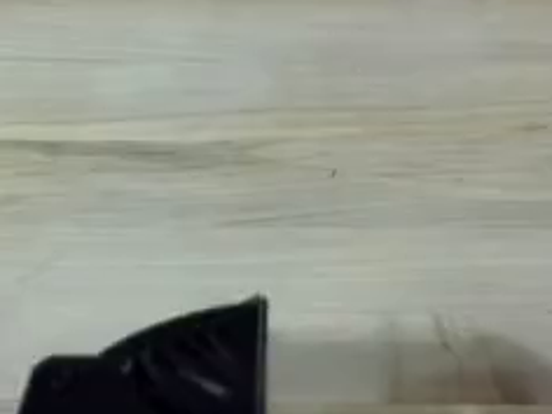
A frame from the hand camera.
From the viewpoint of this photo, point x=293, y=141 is 0.465 m away.
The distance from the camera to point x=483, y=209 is 0.453 m.
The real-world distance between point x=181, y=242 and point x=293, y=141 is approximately 0.082 m.
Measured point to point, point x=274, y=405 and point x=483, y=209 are 0.151 m apart.
